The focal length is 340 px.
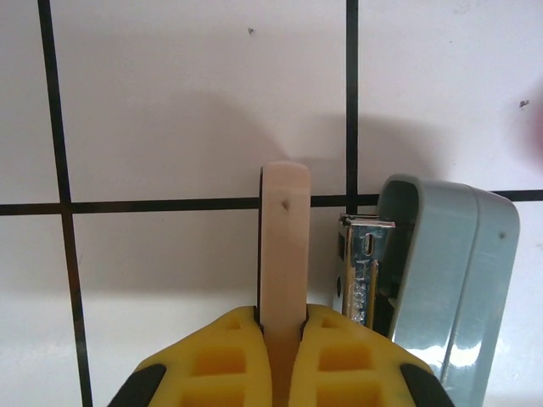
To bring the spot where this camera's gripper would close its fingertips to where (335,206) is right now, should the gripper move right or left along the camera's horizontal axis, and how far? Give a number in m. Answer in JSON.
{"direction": "right", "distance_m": 0.021}

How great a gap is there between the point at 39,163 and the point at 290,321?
0.328ft

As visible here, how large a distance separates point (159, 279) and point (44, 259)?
42 mm

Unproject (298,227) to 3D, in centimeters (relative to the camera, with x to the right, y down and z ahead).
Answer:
(0.7, 0.5, 8.1)

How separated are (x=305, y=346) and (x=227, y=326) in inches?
0.79

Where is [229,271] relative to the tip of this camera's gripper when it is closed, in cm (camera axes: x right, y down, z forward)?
(-1.6, -1.1, 2.6)

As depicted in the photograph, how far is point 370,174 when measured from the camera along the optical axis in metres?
0.115

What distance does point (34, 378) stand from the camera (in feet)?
0.408

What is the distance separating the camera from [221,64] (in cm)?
11.0

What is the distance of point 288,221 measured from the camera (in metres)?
0.080

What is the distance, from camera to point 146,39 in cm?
10.9

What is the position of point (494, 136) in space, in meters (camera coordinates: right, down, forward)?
(0.077, -0.023, 0.113)

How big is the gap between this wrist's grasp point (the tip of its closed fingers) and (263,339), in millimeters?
20

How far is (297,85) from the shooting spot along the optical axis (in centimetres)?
11.1

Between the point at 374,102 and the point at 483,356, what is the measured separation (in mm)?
81

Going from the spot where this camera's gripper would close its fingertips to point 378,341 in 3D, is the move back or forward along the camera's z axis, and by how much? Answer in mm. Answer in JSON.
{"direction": "back", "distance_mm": 22}

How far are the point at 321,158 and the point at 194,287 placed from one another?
63 millimetres

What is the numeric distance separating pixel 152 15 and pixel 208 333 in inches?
3.91

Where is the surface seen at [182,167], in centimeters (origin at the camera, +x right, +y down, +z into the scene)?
(-3.0, -1.3, 11.4)

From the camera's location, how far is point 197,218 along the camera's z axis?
0.117 meters

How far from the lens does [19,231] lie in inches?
4.61

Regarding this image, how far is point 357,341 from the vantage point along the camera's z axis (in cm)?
7.2
